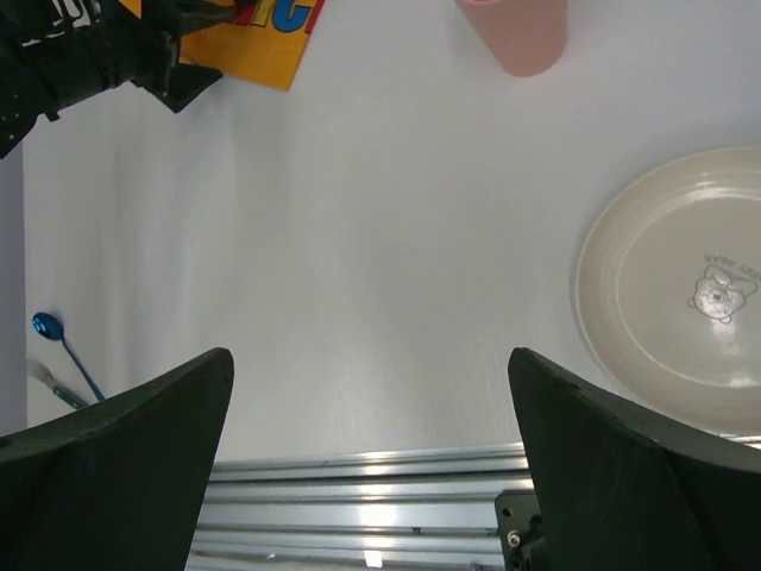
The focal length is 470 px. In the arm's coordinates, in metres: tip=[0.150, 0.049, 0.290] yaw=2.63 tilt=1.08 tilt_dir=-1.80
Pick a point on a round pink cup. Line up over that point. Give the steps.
Round pink cup: pixel (524, 32)
Spot straight below the gripper: (525, 353)
Offset right in the picture ≈ 0.024 m
Offset up in the picture ≈ 0.239 m
Picture right, in the arm's axes = (cos(yaw), sin(yaw)) = (cos(2.63), sin(2.63)) = (-0.872, 0.490)
Picture up, in the arm's axes = (-sin(yaw), cos(yaw)) = (-0.490, -0.872)
Move = offset right × picture right + offset up × picture up = 0.024 × (-0.872, 0.490) + 0.239 × (-0.490, -0.872) = (-0.138, -0.197) m
Target = tip + move = (0.150, 0.049) + (-0.138, -0.197) = (0.012, -0.148) m
Distance to move = √((-0.138)² + (-0.197)²) = 0.241 m
Already lined up (within 0.02 m)? 0.241 ≥ 0.02, so no
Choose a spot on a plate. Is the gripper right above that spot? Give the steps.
Plate: pixel (670, 268)
Spot straight below the gripper: (525, 353)
Offset right in the picture ≈ 0.112 m
Offset up in the picture ≈ 0.064 m
Picture right, in the arm's axes = (cos(yaw), sin(yaw)) = (cos(2.63), sin(2.63)) = (-0.872, 0.490)
Picture up, in the arm's axes = (-sin(yaw), cos(yaw)) = (-0.490, -0.872)
Move = offset right × picture right + offset up × picture up = 0.112 × (-0.872, 0.490) + 0.064 × (-0.490, -0.872) = (-0.129, -0.001) m
Target = tip + move = (0.150, 0.049) + (-0.129, -0.001) = (0.021, 0.048) m
Distance to move = √((-0.129)² + (-0.001)²) = 0.129 m
Lined up (within 0.02 m)? 0.129 ≥ 0.02, so no
